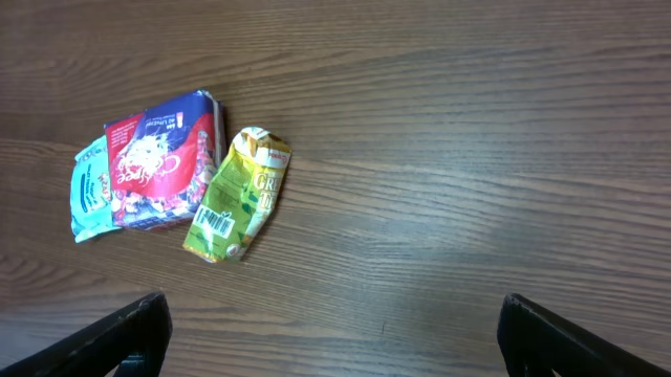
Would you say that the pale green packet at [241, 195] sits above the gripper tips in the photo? Yes.
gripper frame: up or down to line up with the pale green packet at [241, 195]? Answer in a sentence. To aim directly at the pale green packet at [241, 195], the end effector must shift, in its own frame, down.
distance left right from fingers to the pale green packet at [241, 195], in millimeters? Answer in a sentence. Measured sideways from the fingers, the position of the pale green packet at [241, 195] is 90 mm left.
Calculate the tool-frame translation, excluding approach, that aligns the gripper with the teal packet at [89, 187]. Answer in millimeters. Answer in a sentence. In the end effector's frame, pointing the fingers straight at the teal packet at [89, 187] calls for a shift of 282 mm left and 92 mm down.
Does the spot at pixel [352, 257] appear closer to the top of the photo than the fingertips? Yes.
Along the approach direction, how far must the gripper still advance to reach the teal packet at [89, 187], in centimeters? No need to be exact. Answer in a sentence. Only counting the approach direction, the teal packet at [89, 187] is forward of the fingertip plane by 28 cm.
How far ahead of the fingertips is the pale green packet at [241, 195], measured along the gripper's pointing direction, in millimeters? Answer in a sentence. Depth-wise, along the approach, the pale green packet at [241, 195] lies in front of the fingers by 228 mm.
